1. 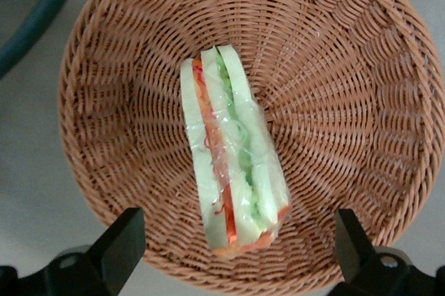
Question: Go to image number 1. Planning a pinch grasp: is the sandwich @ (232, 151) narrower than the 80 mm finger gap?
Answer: yes

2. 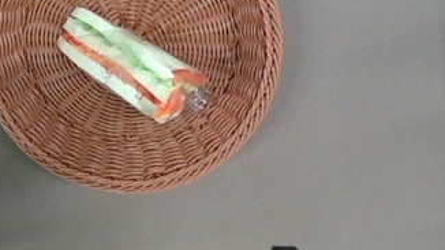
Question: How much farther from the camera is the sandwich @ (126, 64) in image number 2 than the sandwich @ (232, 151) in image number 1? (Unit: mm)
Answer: 255

